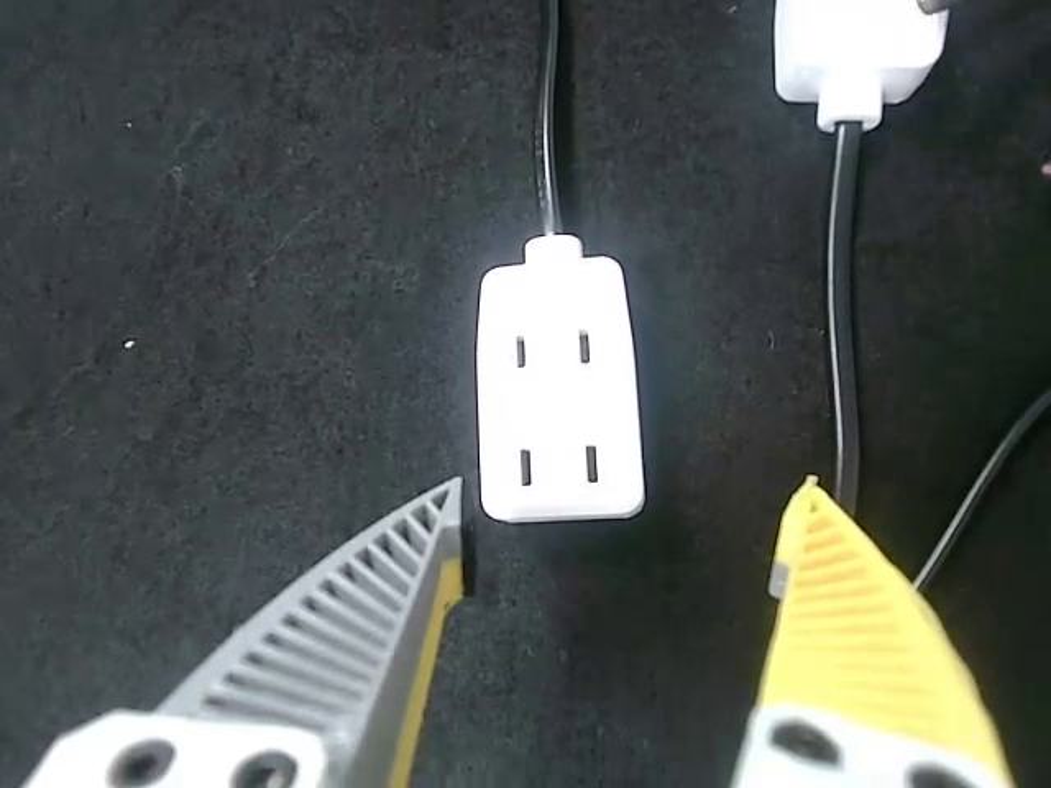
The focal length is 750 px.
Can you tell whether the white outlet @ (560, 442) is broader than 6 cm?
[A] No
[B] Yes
A

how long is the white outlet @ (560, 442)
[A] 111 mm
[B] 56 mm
B

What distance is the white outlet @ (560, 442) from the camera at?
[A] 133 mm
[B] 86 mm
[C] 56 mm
A

